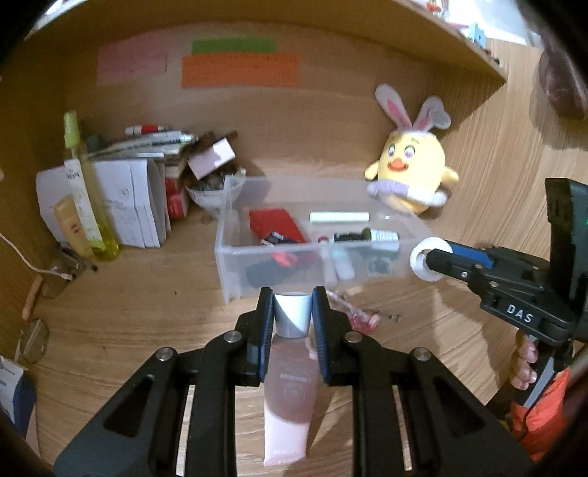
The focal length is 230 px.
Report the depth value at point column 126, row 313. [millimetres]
198 mm
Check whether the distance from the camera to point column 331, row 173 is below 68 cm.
yes
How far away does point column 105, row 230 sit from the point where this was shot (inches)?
9 in
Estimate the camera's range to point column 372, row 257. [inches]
9 in
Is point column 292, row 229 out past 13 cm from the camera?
yes
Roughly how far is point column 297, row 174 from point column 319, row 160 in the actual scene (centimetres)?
5 cm
